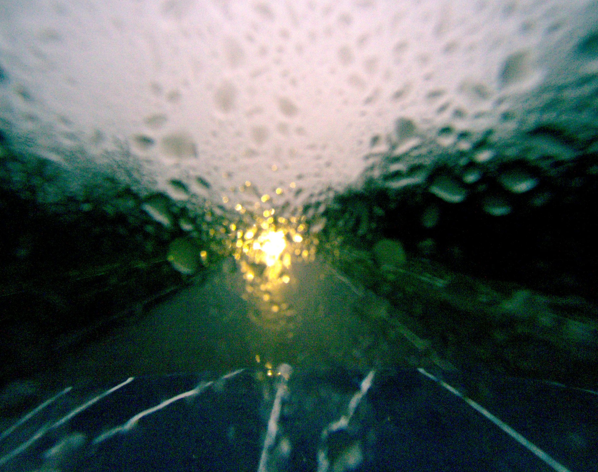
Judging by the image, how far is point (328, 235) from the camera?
44.5m

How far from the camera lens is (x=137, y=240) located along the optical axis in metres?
24.7

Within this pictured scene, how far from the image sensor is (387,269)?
11.5 meters

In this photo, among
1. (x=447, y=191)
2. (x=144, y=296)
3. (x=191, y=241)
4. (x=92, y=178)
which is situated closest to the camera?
(x=144, y=296)

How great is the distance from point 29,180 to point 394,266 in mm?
53185

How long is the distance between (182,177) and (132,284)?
3485cm

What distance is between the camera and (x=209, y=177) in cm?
4087

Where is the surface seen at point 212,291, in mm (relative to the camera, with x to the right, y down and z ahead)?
(-2547, 1626, 7568)

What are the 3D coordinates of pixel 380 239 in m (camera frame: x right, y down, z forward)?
(7.34, 0.36, 23.93)

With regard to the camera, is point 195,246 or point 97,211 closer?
point 97,211

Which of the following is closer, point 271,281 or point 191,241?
point 271,281

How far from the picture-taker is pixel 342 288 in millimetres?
1062

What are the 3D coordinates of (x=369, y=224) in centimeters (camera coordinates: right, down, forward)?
(698, -120, 2653)

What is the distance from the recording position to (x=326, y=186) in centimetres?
4512

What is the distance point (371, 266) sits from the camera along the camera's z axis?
1275 centimetres

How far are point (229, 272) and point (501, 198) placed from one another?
13690mm

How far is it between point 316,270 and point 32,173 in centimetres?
5109

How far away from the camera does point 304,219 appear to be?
63.1 meters

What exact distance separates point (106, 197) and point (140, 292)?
22.4m

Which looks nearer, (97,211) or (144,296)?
(144,296)

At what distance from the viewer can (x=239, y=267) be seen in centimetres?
1268

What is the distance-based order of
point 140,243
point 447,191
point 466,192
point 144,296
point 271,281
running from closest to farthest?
point 144,296 → point 271,281 → point 466,192 → point 447,191 → point 140,243

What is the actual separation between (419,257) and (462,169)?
216 inches
